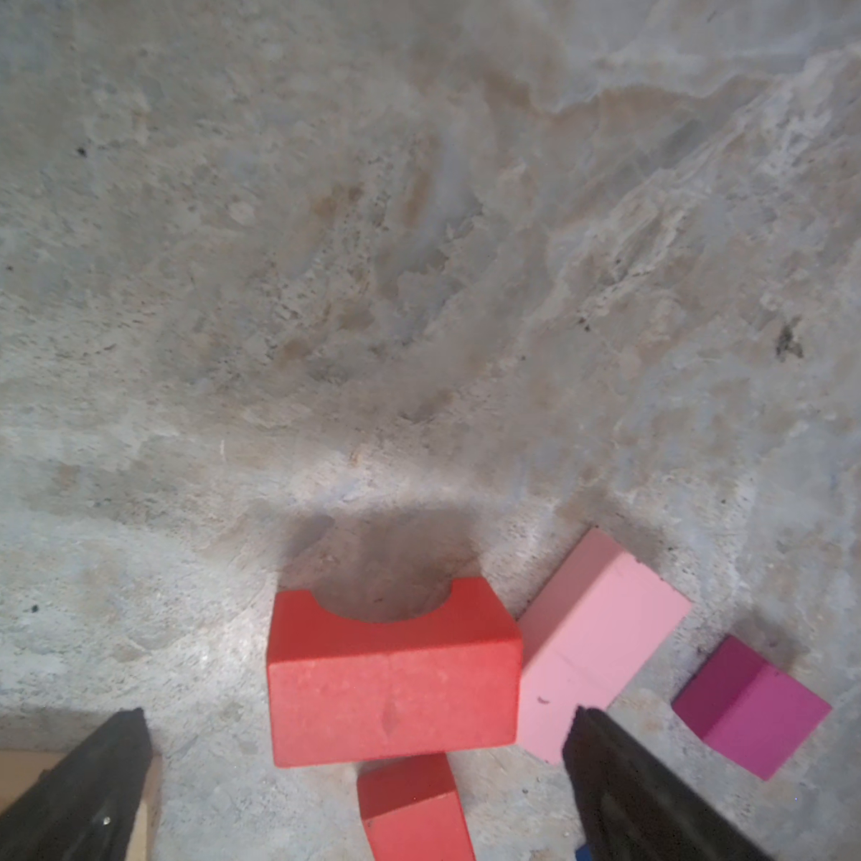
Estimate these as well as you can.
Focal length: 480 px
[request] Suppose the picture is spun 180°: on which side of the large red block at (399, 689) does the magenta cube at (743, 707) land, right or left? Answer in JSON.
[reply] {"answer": "left"}
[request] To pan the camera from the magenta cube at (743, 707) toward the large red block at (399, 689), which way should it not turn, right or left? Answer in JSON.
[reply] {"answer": "right"}
